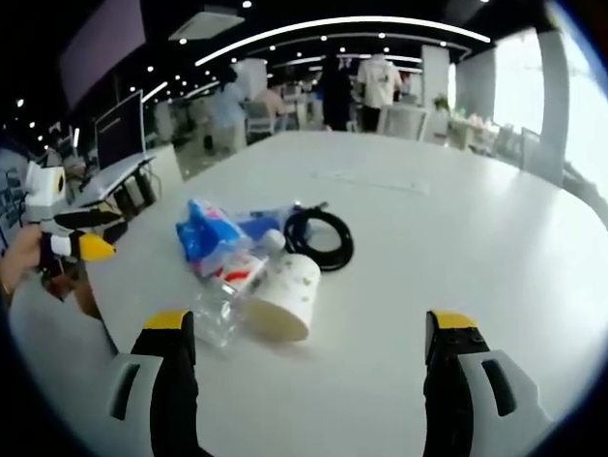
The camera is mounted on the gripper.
### So how far away from us is the white table seen at x=459, y=248 in this picture?
10.6 inches

### So how far away from us is the point at x=217, y=168 in this picture?
27.1 inches

### So how far away from us is the point at x=442, y=322 in this picture?
3.0 inches

### So how far away from us is the point at x=325, y=276 in this picture?
10.4 inches

### So how far away from us is the point at x=346, y=121 in this picture?
88.6 inches

### So how far away from us is the point at x=172, y=105 in this picture?
137.6 inches

### Check whether the point at x=132, y=209 lies at a greater depth than the point at x=206, y=67.
no

### Give me the direct distance from the point at x=132, y=209 to the white table seen at x=459, y=248.
80.6 inches

